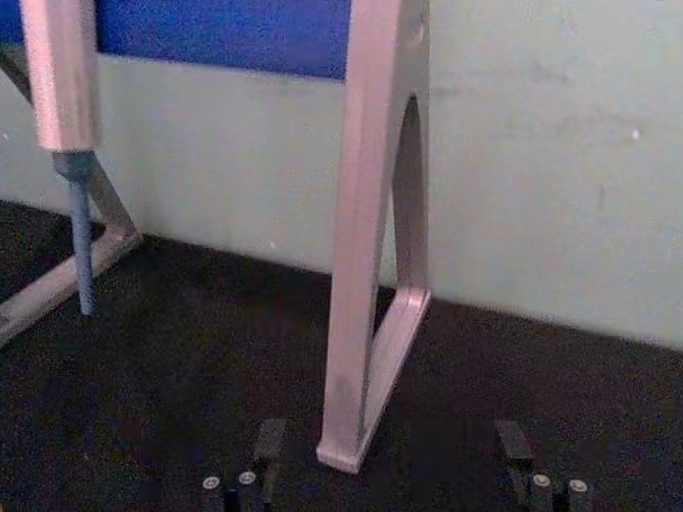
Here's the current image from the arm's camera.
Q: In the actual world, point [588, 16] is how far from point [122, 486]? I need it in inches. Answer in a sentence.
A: The segment joining point [588, 16] and point [122, 486] has a length of 14.7 inches.
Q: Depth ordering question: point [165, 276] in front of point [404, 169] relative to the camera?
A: No.
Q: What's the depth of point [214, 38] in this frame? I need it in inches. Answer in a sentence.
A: The camera is separated from point [214, 38] by 9.5 inches.
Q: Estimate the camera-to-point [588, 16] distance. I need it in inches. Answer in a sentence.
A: The depth of point [588, 16] is 11.3 inches.
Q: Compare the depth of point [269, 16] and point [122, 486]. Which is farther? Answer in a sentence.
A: Looking at point [269, 16] and point [122, 486], the one further back is point [122, 486].
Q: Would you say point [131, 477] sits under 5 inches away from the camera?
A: No.
